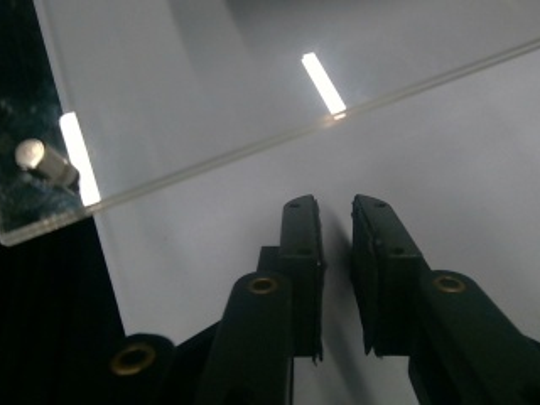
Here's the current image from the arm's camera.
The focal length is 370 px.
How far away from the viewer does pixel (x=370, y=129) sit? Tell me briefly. The depth is 136 millimeters.
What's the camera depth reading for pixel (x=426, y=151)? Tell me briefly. Roughly 129 millimeters.
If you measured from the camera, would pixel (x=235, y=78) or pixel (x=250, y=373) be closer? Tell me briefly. The closer one is pixel (x=250, y=373).
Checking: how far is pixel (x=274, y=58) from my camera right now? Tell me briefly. Somewhere near 155 millimeters.
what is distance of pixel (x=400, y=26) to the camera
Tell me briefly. That's 155 millimeters.
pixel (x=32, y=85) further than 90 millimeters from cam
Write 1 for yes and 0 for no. 1
